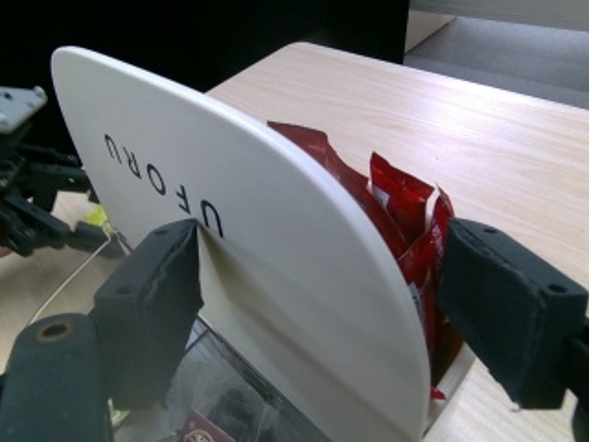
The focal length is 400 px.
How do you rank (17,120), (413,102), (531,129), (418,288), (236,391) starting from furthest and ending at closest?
(413,102)
(531,129)
(17,120)
(236,391)
(418,288)

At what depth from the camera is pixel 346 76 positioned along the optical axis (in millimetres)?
513

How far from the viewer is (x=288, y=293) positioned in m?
0.08

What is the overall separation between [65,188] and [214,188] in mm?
314

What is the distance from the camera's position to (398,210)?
0.13 meters

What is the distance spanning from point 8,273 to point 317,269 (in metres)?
0.42

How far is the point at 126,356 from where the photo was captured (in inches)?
2.65

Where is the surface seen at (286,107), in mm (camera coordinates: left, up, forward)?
(10, 138, 488)

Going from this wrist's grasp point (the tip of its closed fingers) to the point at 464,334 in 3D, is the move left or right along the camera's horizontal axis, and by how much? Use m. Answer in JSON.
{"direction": "right", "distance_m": 0.031}

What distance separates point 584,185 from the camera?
32.0 cm

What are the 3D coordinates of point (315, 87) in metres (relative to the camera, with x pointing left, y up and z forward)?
(-0.027, 0.170, 0.510)

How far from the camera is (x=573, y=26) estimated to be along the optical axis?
1.31 meters

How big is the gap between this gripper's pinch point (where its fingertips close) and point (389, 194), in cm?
3.5

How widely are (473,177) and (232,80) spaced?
36.9 cm

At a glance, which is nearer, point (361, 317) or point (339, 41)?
point (361, 317)

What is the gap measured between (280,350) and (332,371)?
17 millimetres

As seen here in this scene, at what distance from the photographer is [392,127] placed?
1.374 feet

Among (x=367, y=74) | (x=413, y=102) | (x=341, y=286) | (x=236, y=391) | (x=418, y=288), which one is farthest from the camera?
(x=367, y=74)

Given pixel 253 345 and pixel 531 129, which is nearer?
pixel 253 345

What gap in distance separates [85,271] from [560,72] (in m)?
1.78

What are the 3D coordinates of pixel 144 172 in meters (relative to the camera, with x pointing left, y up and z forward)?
(0.037, 0.012, 0.097)

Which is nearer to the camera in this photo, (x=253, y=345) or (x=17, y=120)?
(x=253, y=345)

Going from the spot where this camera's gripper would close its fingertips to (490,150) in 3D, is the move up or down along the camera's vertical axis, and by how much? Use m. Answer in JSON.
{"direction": "up", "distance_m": 0.071}

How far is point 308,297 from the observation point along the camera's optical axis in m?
0.07

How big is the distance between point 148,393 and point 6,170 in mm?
287

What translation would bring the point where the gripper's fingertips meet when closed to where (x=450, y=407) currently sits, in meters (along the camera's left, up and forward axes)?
(-0.081, -0.099, 0.113)

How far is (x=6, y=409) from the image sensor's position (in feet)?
0.16
